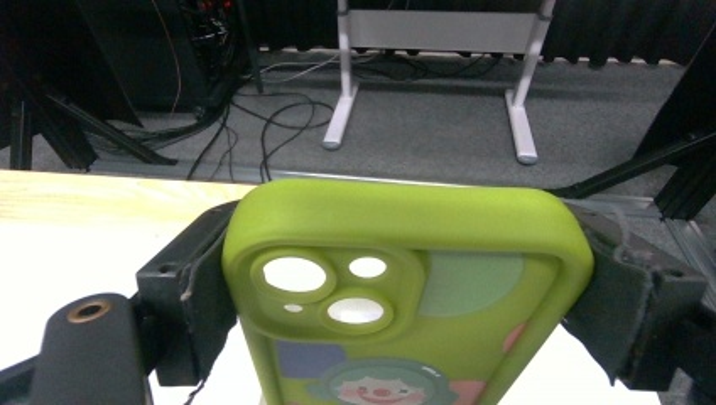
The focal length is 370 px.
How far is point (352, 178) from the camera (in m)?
1.366
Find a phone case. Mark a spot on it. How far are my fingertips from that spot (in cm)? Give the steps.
Where the fingertips would meet: at (386, 223), depth ≈ 11.2 cm
Phone case: at (406, 286), depth ≈ 7.4 cm
Ahead = object depth - fingertip depth = 7.4 - 11.2 = -3.8 cm
Right of the fingertips ≈ 0.1 cm
Down from the fingertips ≈ 1.0 cm
Straight-line distance = √(ahead² + right² + down²) = √((-3.8)² + 0.1² + 1.0²) = 3.9 cm
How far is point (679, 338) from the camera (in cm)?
6.4
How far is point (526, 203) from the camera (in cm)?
7.2
